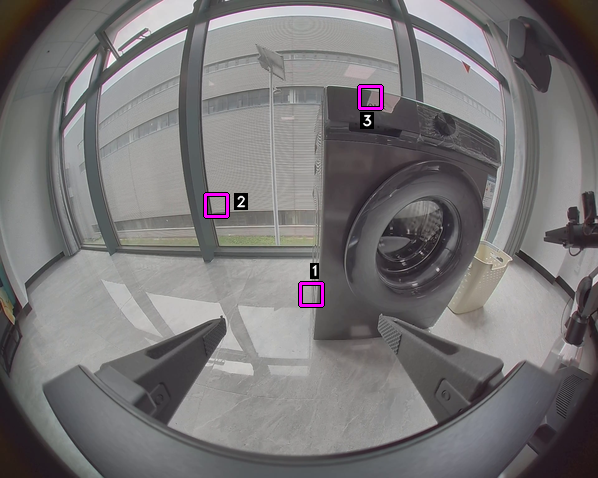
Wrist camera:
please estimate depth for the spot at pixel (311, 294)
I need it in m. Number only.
0.882

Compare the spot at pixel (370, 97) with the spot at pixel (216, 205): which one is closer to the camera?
spot at pixel (370, 97)

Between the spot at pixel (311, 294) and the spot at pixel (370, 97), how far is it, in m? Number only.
0.879

